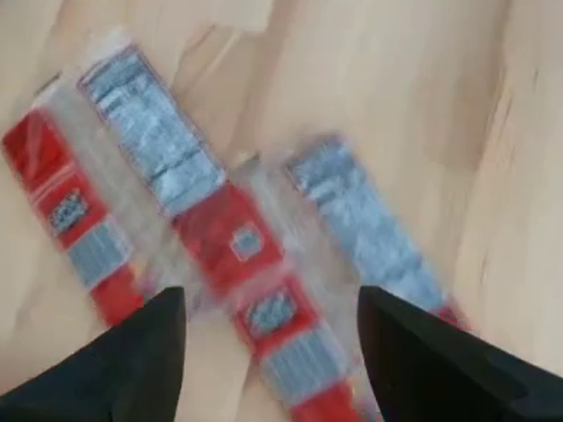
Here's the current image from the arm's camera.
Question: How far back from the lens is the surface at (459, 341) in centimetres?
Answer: ~7.9 cm

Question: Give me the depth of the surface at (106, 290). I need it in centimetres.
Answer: ~24.7 cm

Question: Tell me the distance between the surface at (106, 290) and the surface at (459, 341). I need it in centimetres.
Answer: ~21.0 cm

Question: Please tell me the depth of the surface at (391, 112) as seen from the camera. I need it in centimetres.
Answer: ~27.9 cm

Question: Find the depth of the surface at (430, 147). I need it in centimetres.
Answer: ~27.4 cm

